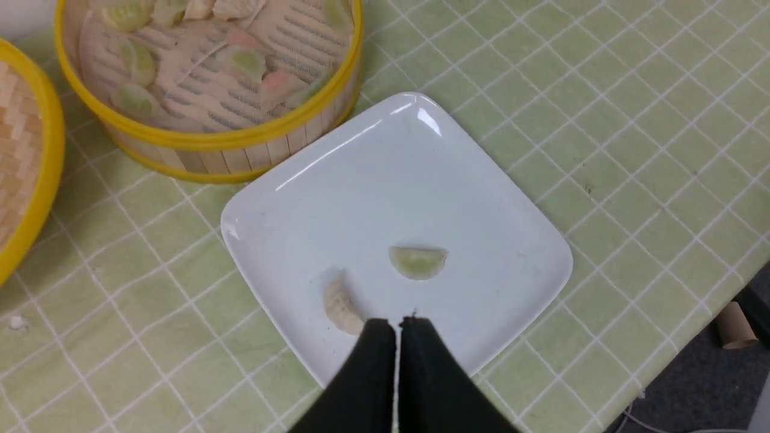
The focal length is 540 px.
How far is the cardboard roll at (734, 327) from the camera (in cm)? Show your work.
Real span: about 6.5 cm
Opposite edges: (719, 336), (747, 320)
Span in pixels = sqrt((747 - 719)^2 + (336 - 320)^2) = 32 px
Depth = focal length * real span / span in pixels = 540 * 6.5 / 32 = 109.7 cm
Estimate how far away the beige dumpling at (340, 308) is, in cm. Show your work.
Real span: about 4.5 cm
Opposite edges: (330, 282), (351, 335)
Span in pixels = sqrt((351 - 330)^2 + (335 - 282)^2) = 57 px
Depth = focal length * real span / span in pixels = 540 * 4.5 / 57 = 42.6 cm
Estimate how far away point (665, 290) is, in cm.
47.4
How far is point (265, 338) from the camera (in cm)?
43.2
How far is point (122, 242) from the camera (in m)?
0.453
